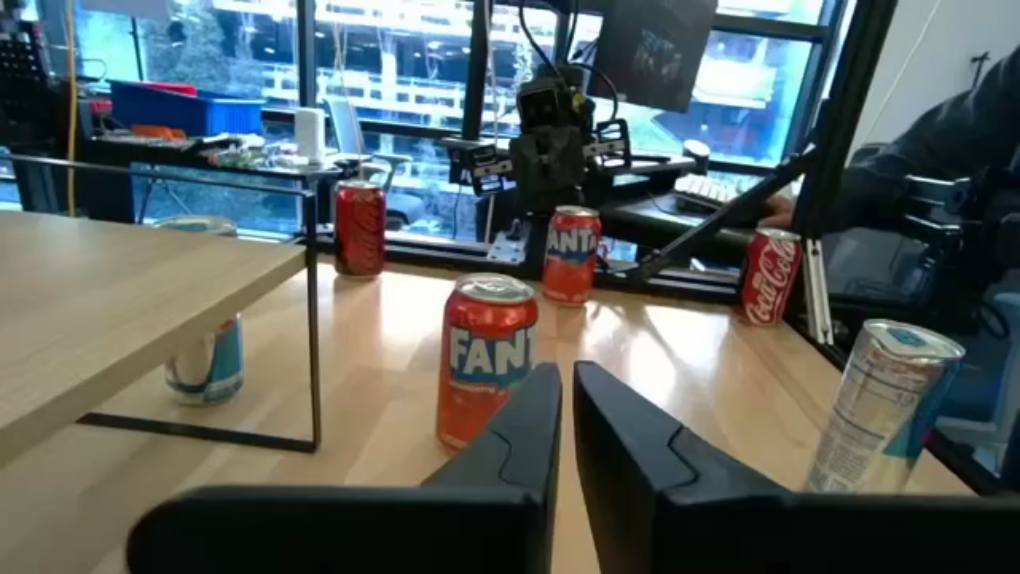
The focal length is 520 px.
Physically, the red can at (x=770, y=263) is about 12.6 cm in length.
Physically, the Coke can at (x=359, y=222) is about 12.5 cm in length.
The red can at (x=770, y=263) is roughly 6.0 cm across.
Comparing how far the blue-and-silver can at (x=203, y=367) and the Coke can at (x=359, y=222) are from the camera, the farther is the Coke can.
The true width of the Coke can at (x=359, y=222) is 6.2 cm.
